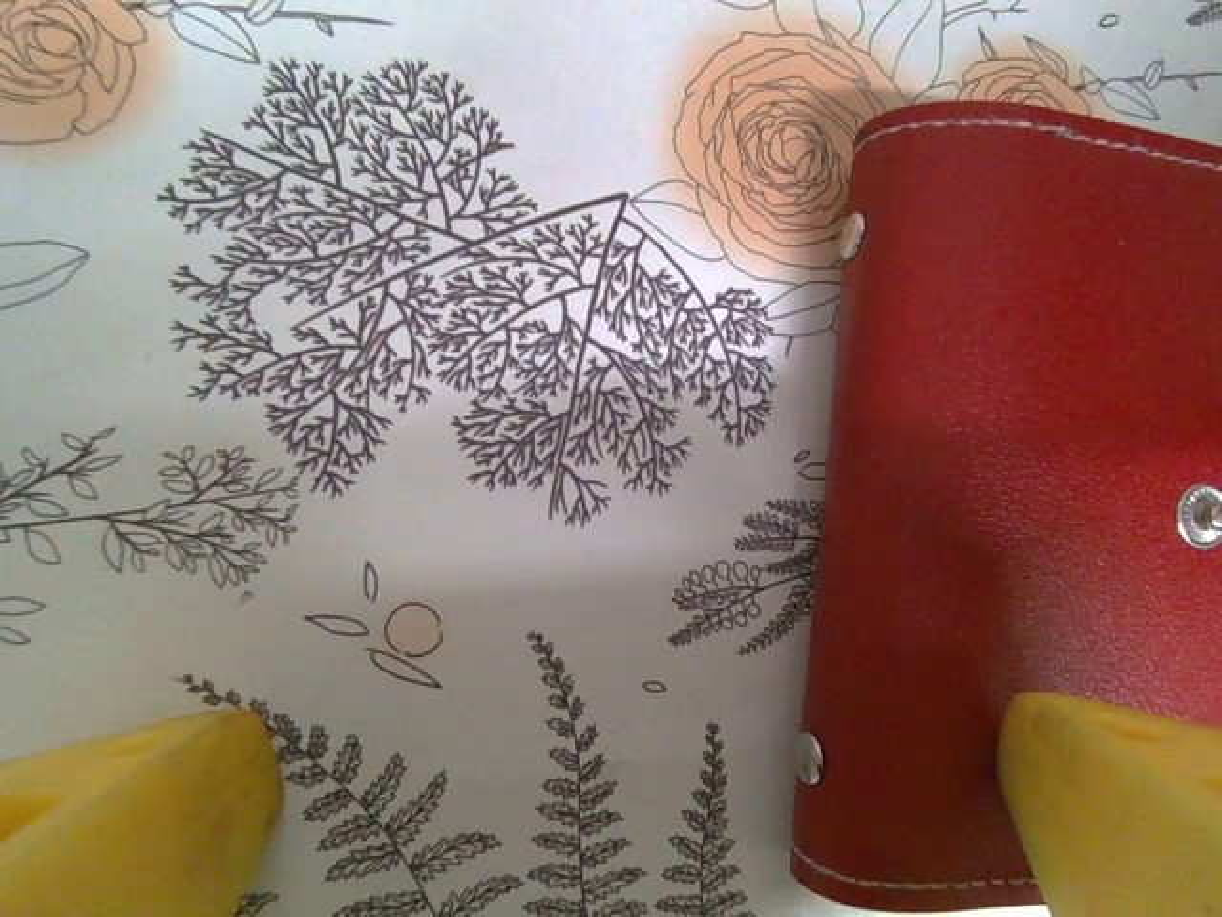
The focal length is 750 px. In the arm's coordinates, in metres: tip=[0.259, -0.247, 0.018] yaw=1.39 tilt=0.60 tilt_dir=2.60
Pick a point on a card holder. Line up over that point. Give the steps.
Card holder: at (1024, 459)
Going straight down, the gripper lands at: (617, 716)
Gap right in the picture: about 0.051 m
Gap up in the picture: about 0.034 m
Picture right, in the arm's axes = (cos(yaw), sin(yaw)) = (cos(1.39), sin(1.39)) = (0.180, 0.984)
Picture up, in the arm's axes = (-sin(yaw), cos(yaw)) = (-0.984, 0.180)
Move = gap right * picture right + gap up * picture up = 0.051 * (0.180, 0.984) + 0.034 * (-0.984, 0.180) = (-0.024, 0.056) m
Target = tip + move = (0.259, -0.247) + (-0.024, 0.056) = (0.235, -0.191) m
Distance to move = sqrt((-0.024)^2 + 0.056^2) = 0.061 m
Already lined up (within 0.02 m)? 0.061 >= 0.02, so no
